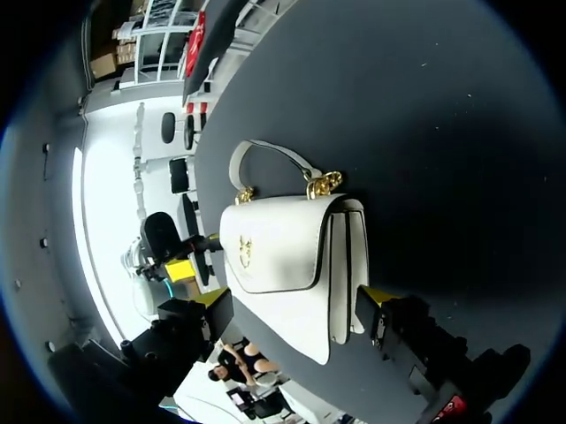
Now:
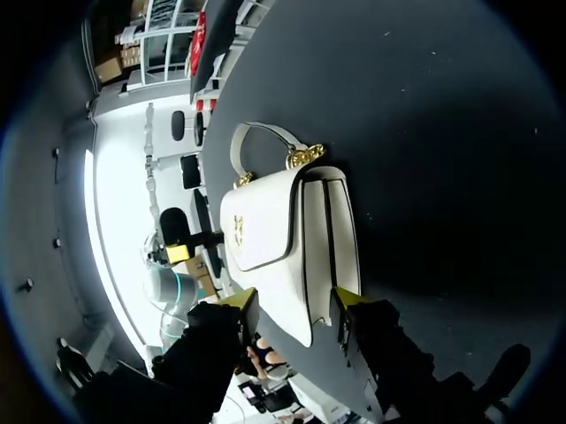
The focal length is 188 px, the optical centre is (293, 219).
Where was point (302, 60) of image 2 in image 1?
[318, 79]
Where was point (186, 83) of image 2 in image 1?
[178, 84]
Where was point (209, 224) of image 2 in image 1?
[196, 229]
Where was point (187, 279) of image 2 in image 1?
[176, 289]
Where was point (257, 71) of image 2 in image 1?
[264, 83]
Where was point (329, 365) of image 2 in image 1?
[330, 376]
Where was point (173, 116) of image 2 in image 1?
[164, 117]
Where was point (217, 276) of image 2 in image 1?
[205, 284]
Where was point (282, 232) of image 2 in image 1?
[306, 265]
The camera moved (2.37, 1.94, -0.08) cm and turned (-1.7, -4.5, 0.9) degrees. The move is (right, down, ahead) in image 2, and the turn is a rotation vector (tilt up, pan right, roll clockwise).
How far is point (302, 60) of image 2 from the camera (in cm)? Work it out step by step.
Match in image 1: (318, 79)
Lens distortion: too large to triangulate
Depth by eye ≈ 13.2 cm
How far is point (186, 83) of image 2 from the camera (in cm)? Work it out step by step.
Match in image 1: (178, 84)
Lens distortion: too large to triangulate
Depth by eye ≈ 231.3 cm
